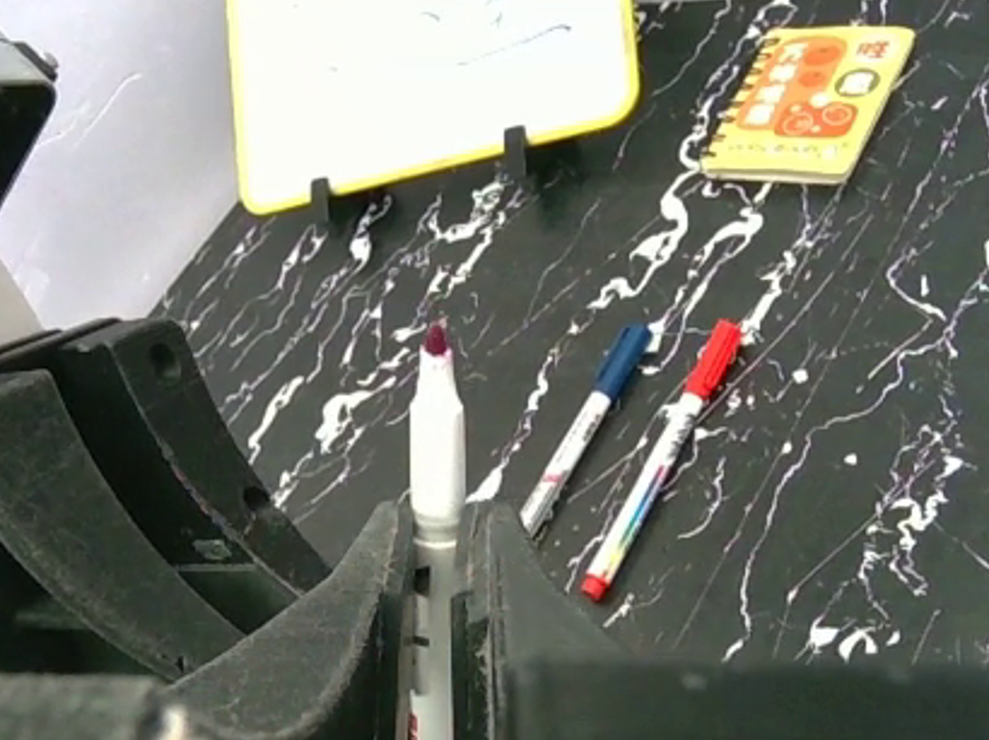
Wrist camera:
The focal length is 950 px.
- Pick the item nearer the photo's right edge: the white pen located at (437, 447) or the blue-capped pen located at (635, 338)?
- the blue-capped pen
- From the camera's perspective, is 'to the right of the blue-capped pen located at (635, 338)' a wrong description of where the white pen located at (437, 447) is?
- yes
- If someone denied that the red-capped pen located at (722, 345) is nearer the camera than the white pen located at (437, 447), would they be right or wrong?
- right
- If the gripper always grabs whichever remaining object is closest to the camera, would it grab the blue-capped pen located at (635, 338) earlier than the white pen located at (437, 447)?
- no
